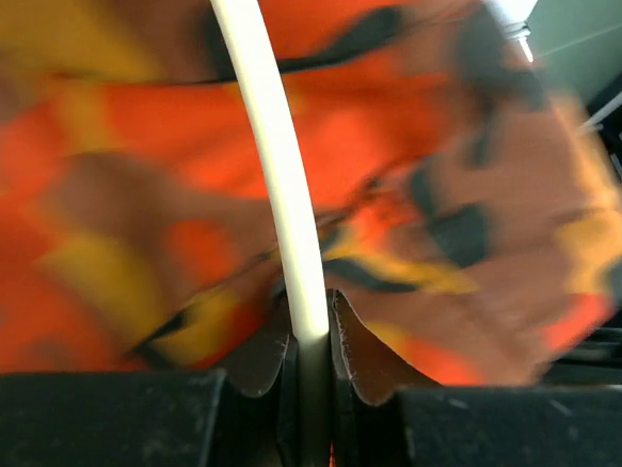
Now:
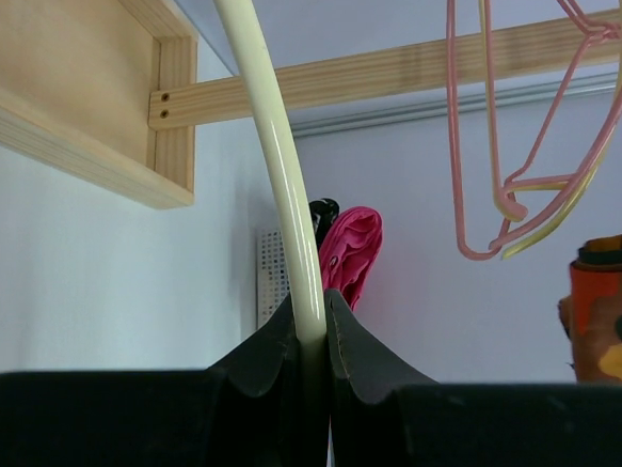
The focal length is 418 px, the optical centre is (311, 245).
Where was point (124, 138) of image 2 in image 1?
out of view
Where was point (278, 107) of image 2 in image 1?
moved
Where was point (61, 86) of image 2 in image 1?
out of view
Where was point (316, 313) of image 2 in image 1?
moved
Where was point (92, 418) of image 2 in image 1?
on the gripper
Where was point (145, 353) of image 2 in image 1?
hidden
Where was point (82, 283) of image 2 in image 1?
out of view
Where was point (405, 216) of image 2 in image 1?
hidden
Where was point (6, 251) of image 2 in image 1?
out of view
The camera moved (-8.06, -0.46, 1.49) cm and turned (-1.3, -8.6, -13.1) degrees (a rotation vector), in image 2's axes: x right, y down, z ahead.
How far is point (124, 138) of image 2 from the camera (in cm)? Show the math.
Same point in image 1: out of view, so can't triangulate
Estimated depth ≈ 46.1 cm
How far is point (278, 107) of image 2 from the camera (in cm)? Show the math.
Same point in image 1: it moved, so can't triangulate
Estimated depth ≈ 8.6 cm
